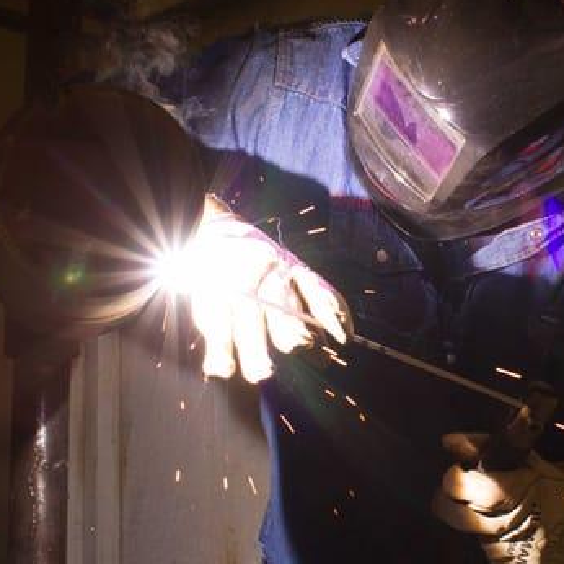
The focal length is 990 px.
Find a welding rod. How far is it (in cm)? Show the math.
Pixel: (396, 354)
Edge pixels: (240, 292), (520, 406)
Span in pixels = sqrt((520 - 240)**2 + (406 - 292)**2) = 302 px
Physical span ~ 26.3 cm
Depth = focal length * physical span / span in pixels = 990 * 26.3 / 302 = 86.2 cm
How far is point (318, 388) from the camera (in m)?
0.984
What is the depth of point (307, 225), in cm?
94.4
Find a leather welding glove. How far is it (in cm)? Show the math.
Pixel: (253, 295)
Edge pixels: (201, 222), (292, 349)
Span in pixels = sqrt((292 - 201)**2 + (349 - 222)**2) = 156 px
Physical span ~ 11.9 cm
Depth = focal length * physical span / span in pixels = 990 * 11.9 / 156 = 75.5 cm
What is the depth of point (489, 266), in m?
0.896
